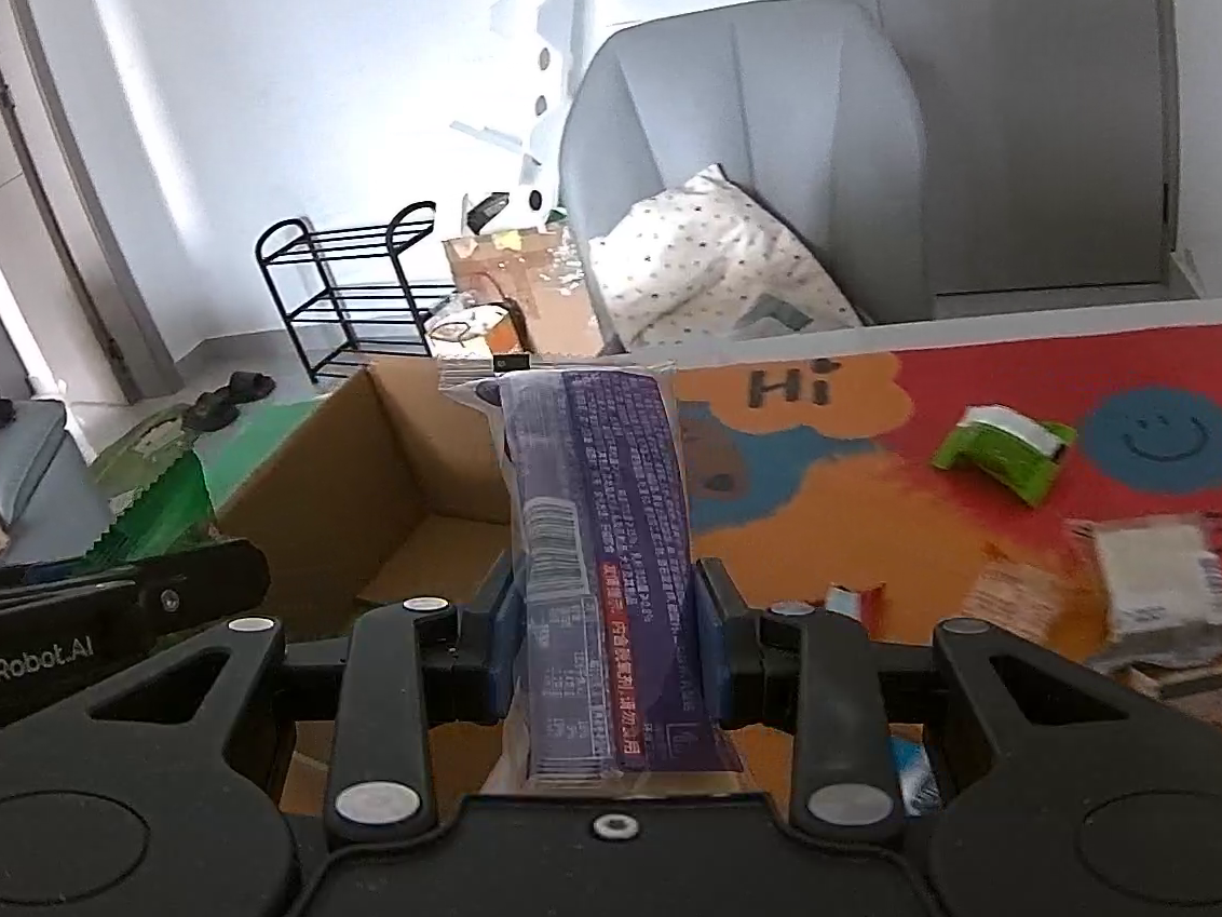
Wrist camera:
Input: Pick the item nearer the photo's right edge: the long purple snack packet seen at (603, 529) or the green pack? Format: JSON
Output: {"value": "the green pack"}
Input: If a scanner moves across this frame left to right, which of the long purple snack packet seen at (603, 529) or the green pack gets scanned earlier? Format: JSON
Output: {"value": "the long purple snack packet"}
